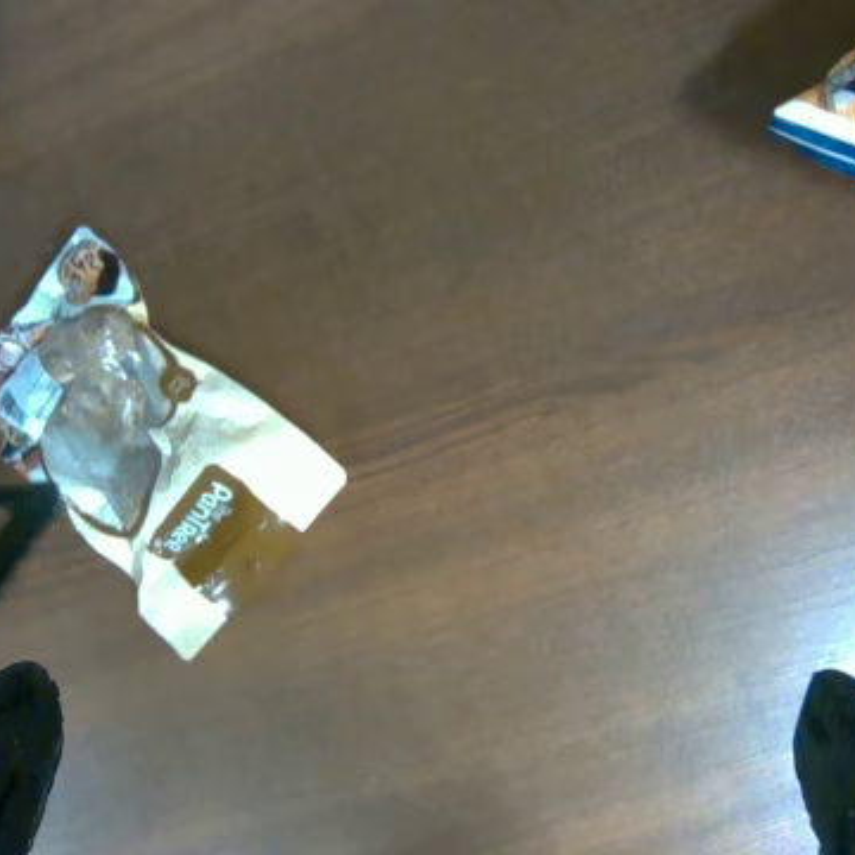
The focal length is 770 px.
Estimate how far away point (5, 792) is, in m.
0.084
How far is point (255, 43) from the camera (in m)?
0.483
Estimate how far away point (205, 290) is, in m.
0.480
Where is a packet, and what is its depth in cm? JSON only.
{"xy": [198, 483], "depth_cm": 44.4}
